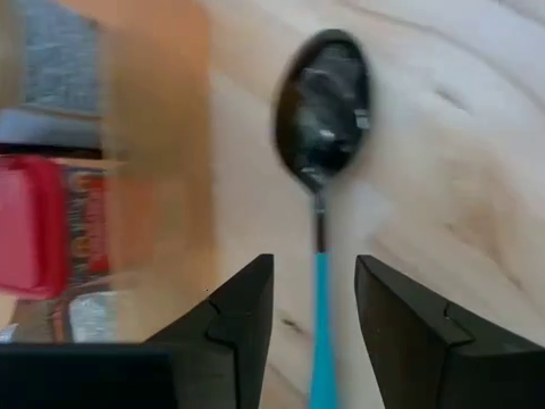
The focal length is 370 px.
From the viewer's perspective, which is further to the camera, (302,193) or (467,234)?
(302,193)

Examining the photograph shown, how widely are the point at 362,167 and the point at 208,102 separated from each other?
8.4 cm

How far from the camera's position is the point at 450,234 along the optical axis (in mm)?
143

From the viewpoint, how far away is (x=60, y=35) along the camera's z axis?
4.94 inches

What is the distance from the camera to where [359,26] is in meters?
0.152

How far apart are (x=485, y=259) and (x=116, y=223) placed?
0.459 feet

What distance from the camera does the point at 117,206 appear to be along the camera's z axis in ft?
0.455

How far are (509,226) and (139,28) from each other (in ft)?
0.528

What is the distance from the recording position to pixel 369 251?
15.7 cm

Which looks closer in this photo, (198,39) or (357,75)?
(357,75)

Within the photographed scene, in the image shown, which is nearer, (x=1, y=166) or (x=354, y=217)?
(x=1, y=166)

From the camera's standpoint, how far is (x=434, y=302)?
0.074 meters

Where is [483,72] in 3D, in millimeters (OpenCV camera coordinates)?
(78, -49, 135)

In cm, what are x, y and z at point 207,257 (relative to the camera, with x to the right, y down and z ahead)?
(-3.3, 2.7, 18.9)

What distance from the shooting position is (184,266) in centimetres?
17.4

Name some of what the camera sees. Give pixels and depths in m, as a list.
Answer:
- blue handle [321,331]: 0.163 m
- black bowl [325,108]: 0.147 m

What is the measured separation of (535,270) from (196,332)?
12.9cm

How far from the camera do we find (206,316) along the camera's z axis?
0.223 ft
